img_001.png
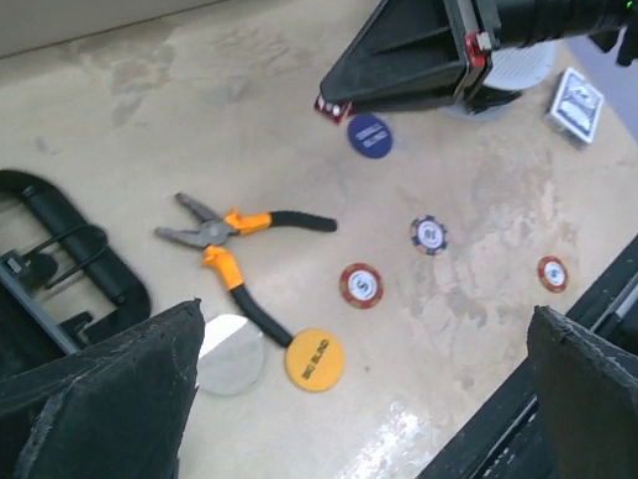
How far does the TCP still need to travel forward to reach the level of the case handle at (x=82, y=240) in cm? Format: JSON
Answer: {"estimate_cm": 15.0}
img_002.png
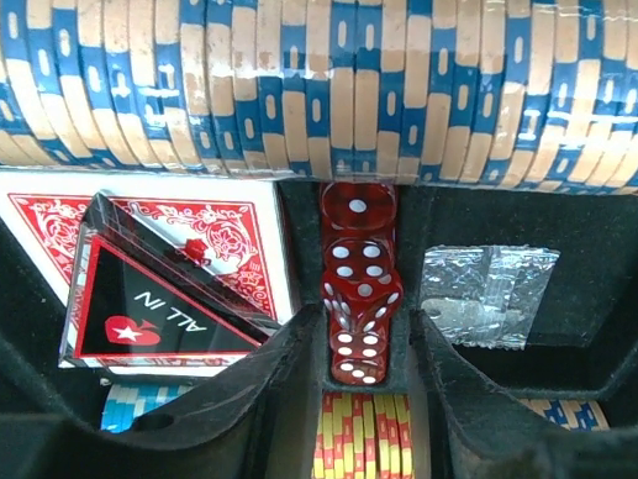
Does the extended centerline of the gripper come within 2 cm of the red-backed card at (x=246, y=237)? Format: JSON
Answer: {"estimate": false}
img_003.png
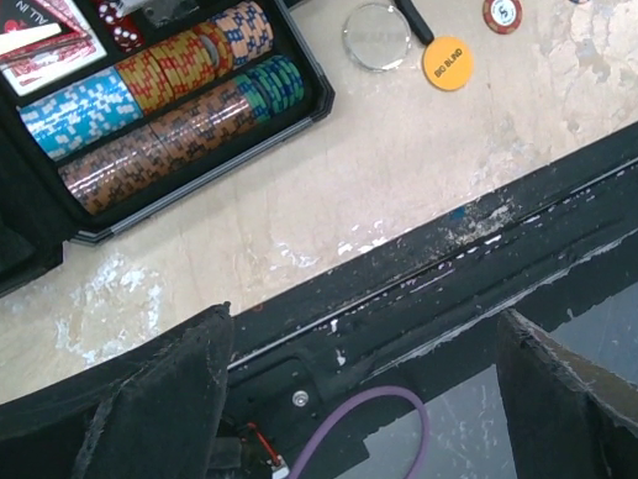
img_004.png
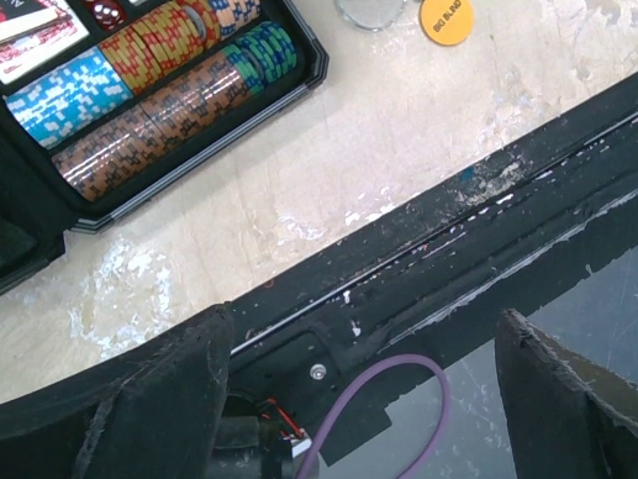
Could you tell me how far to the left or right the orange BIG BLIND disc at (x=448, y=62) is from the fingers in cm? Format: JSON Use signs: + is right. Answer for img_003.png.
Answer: {"right_cm": 5.9}
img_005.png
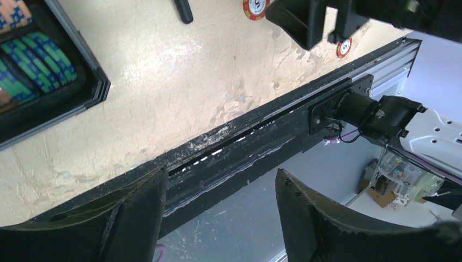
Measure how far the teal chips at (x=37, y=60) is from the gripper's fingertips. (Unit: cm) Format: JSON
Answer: {"estimate_cm": 15.0}
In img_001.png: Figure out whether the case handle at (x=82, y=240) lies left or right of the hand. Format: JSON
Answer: {"estimate": "left"}
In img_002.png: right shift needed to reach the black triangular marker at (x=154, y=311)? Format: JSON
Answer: {"estimate": false}
